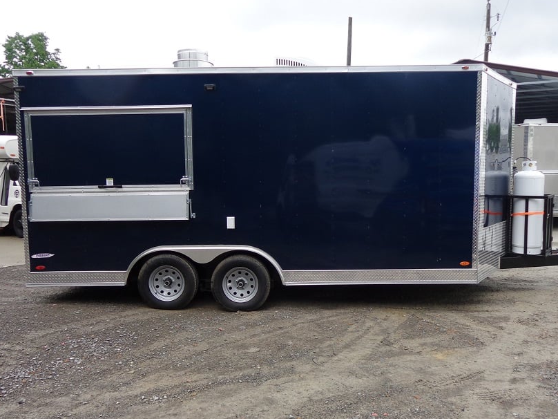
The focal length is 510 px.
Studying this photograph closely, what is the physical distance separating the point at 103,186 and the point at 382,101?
354 cm

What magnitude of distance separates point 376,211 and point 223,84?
7.91 feet

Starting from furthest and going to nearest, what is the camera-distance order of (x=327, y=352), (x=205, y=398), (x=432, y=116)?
(x=432, y=116)
(x=327, y=352)
(x=205, y=398)

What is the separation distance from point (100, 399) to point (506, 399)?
3.21 metres

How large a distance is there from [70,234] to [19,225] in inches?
356

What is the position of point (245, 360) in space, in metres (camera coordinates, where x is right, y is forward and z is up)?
(-0.32, 4.80, -1.43)

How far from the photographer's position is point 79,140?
6.25 meters

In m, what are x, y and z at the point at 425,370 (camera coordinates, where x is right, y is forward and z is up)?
(1.31, 4.48, -1.44)

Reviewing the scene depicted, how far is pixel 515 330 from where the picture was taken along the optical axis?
18.3 feet

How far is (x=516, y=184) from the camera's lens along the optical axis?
264 inches

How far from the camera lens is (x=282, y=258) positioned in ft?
20.6

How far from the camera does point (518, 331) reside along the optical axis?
5.52 metres

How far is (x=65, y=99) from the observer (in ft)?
20.4

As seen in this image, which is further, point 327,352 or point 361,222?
point 361,222

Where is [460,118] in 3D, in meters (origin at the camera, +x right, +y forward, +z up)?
(2.18, 6.03, 1.09)

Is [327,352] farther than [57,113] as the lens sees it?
No

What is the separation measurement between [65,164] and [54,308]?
190 cm

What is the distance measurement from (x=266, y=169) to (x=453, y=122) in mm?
2317

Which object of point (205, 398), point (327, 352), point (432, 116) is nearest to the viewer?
point (205, 398)

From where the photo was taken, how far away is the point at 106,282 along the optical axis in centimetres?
640

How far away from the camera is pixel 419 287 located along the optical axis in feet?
24.9

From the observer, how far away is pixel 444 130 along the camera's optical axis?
19.9ft

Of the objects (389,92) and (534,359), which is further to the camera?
(389,92)
